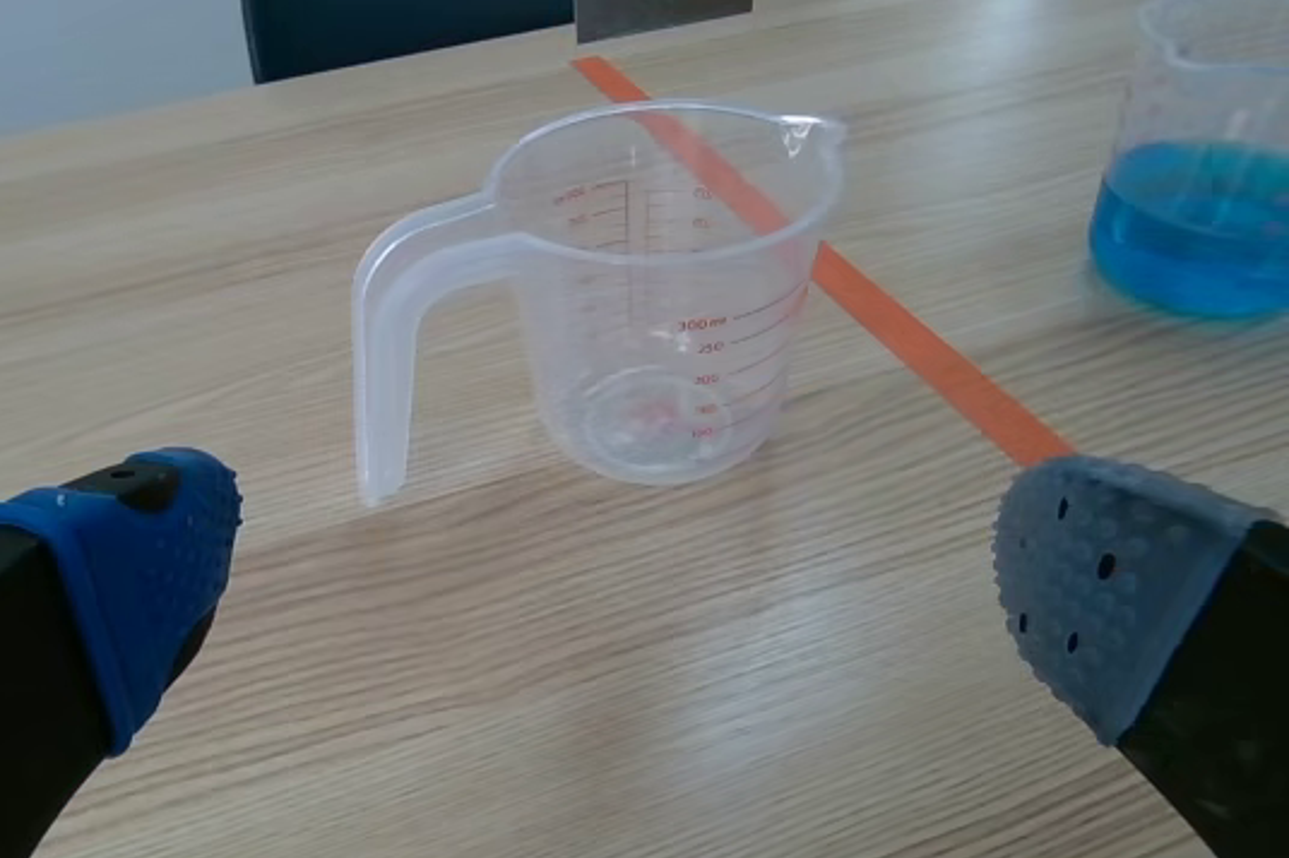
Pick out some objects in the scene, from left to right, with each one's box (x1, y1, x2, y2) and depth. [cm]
clear plastic measuring cup: [354, 101, 844, 505], 21.8 cm
orange tape strip: [572, 55, 1073, 466], 29.3 cm

